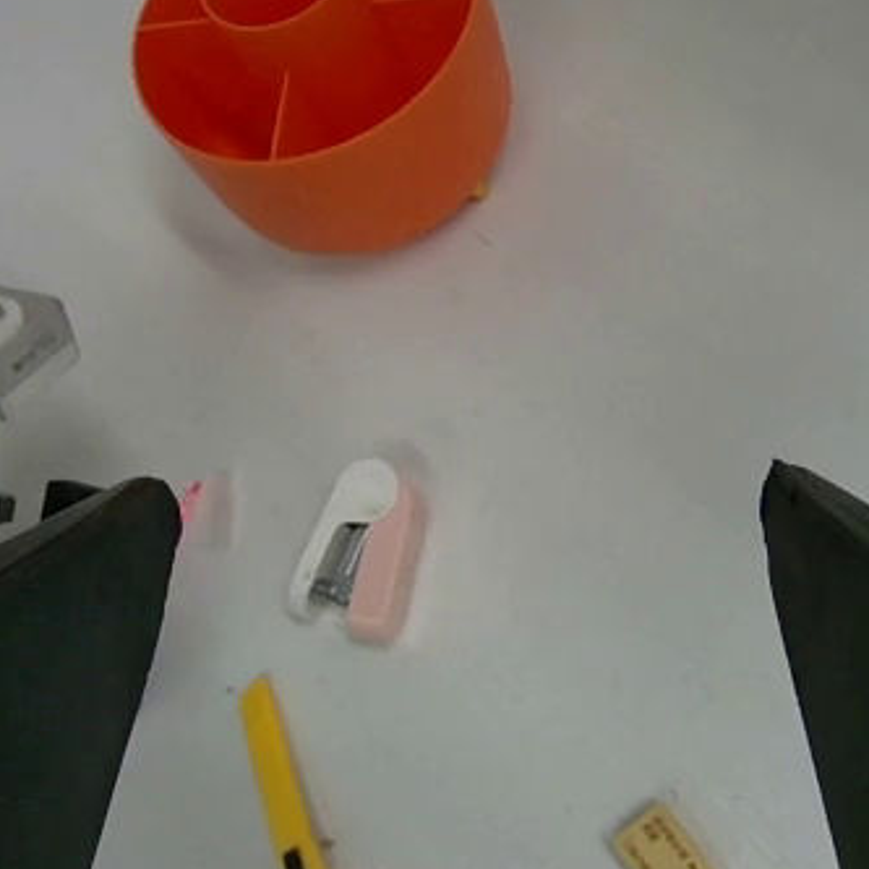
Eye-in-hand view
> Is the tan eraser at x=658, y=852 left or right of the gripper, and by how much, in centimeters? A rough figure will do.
right 6 centimeters
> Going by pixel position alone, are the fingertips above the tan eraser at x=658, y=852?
yes
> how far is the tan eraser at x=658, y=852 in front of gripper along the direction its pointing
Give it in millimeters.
13 millimeters
